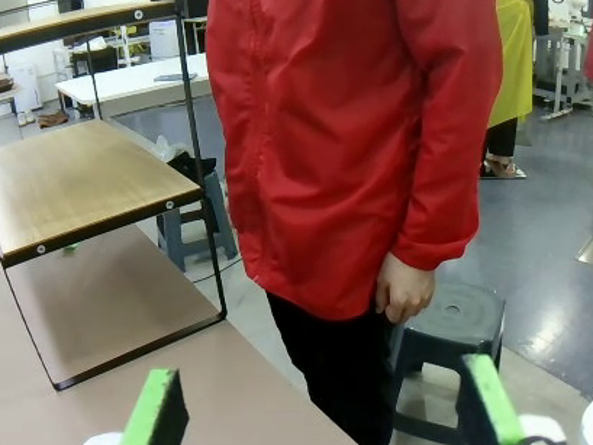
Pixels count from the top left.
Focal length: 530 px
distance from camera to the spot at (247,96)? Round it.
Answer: approximately 71 centimeters
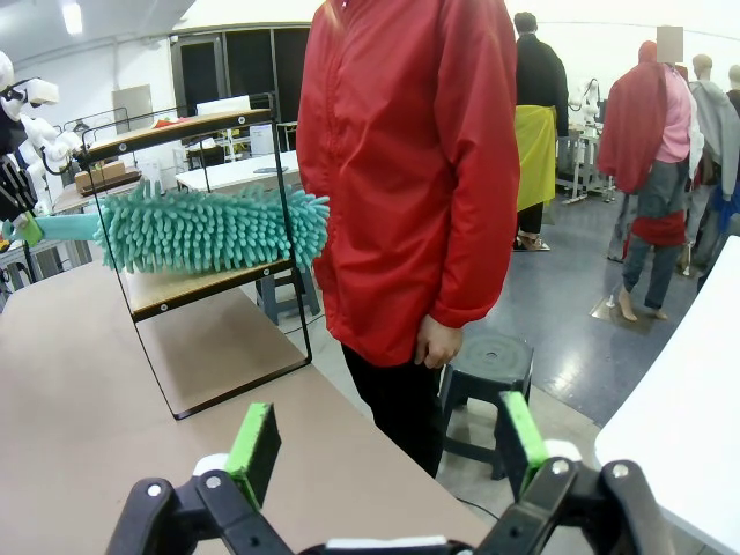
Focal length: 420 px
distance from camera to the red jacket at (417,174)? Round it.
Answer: approximately 57 centimeters
